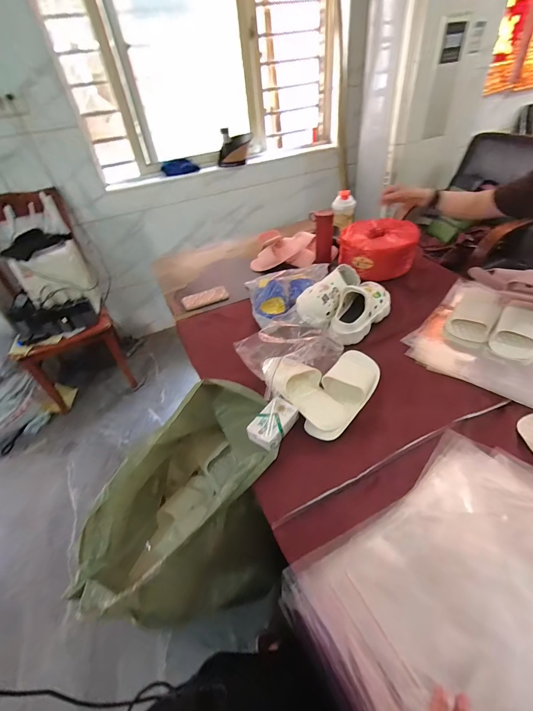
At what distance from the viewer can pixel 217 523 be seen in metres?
0.591

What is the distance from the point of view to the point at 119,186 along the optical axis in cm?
150.3

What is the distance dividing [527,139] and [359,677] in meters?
1.856

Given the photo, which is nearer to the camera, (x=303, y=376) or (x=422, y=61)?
(x=303, y=376)

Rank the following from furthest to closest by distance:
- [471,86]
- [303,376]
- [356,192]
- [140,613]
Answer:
[356,192], [471,86], [303,376], [140,613]

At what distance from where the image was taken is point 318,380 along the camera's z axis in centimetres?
74.9

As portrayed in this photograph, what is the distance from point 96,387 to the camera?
60.66 inches

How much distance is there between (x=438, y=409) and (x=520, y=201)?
32.54 inches

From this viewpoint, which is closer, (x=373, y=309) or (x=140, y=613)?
(x=140, y=613)

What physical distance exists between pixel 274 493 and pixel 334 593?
176 millimetres

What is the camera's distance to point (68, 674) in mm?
837

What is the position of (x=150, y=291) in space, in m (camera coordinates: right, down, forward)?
(-0.693, -0.380, 1.826)

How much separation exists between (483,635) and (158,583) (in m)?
0.489

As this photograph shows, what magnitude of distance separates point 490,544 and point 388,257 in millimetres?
845

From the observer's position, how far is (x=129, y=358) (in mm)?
1750

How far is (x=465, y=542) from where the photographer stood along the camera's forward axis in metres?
0.470

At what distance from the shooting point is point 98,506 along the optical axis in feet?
1.937

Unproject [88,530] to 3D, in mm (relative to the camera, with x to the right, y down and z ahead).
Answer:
(-357, 351, 613)

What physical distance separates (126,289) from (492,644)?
5.931 ft

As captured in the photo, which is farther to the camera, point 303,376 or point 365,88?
point 365,88

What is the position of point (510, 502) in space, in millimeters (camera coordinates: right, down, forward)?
(401, 242, 504)

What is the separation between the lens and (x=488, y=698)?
14.56 inches

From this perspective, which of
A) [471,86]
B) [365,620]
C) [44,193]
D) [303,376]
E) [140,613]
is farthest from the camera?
[471,86]
